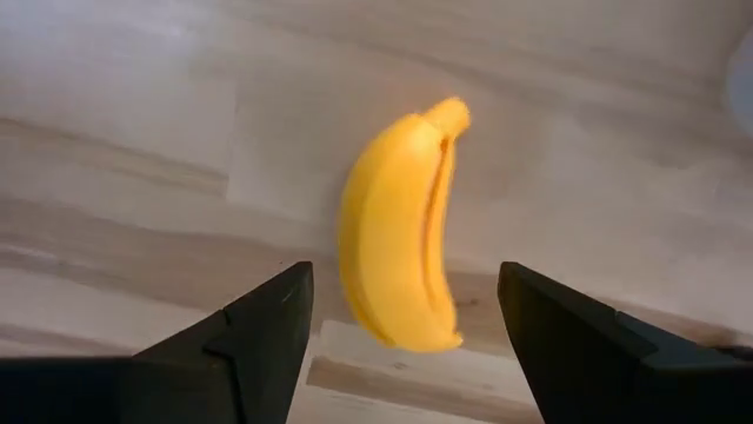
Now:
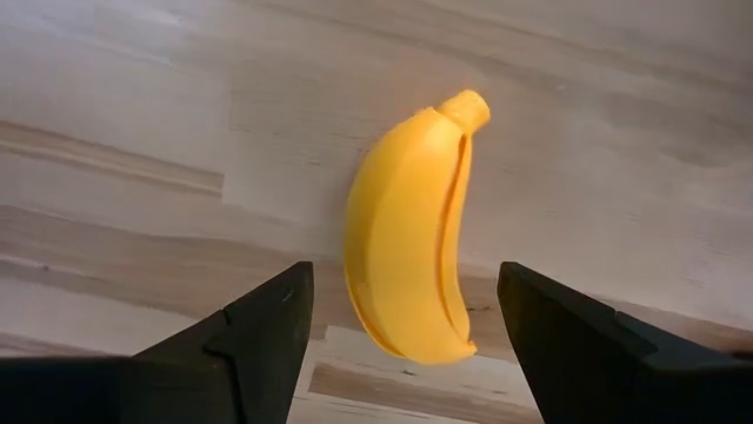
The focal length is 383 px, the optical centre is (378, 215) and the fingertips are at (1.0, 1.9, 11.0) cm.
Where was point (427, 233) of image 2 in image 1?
[412, 232]
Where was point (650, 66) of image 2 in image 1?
[617, 77]
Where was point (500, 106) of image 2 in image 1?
[481, 112]
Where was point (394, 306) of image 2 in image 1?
[384, 301]
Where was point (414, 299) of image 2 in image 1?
[403, 295]
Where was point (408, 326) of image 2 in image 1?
[399, 320]
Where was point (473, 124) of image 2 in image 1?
[455, 129]
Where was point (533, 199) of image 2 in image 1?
[514, 197]
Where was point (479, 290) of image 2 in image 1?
[467, 285]
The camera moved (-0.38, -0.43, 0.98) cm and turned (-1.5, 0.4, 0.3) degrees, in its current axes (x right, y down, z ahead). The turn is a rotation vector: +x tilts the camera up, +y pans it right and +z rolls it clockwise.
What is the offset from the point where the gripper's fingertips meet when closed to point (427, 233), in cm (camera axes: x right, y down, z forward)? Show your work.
Match in image 1: (412, 232)
Lens distortion: small
With the camera's turn undone = (412, 232) rotated by (1.5, -0.4, -0.3) degrees = (409, 222)
Parallax in x = 409 - 427 = -18 px
Pixels from centre = 409 - 378 = 31 px
Depth = (focal length · move right - pixels from centre · move ahead) / parallax = (383 · (-0.38) - 31 · 0.98) / (-18) = (-145.54 - 30.38) / (-18) = -175.92 / (-18) = 9.8 cm
Right of the camera = (x - centre x) · depth / focal length = (427 - 378) · 9.8 / 383 = 1.3 cm
Down from the camera = (y - centre y) · depth / focal length = (233 - 215) · 9.8 / 383 = 0.5 cm
Offset = (right, down, depth) - fingertips = (1.3, 0.5, 9.8) - (1.0, 1.9, 11.0) = (0.3, -1.4, -1.2) cm
Between the fingers? maybe
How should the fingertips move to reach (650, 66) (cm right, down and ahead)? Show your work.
Match in image 1: (617, 77)
Lens distortion: small
With the camera's turn undone = (617, 77) rotated by (1.5, -0.4, -0.3) degrees = (615, 65)
Parallax in x = 615 - 650 = -35 px
Pixels from centre = 615 - 378 = 237 px
Depth = (focal length · move right - pixels from centre · move ahead) / parallax = (383 · (-0.38) - 237 · 0.98) / (-35) = (-145.54 - 232.26) / (-35) = -377.8 / (-35) = 10.8 cm
Right of the camera ≈ 7.8 cm
Down from the camera ≈ -4.3 cm
Offset = (right, down, depth) - fingertips = (7.8, -4.3, 10.8) - (1.0, 1.9, 11.0) = (6.8, -6.2, -0.2) cm
Between the fingers? no
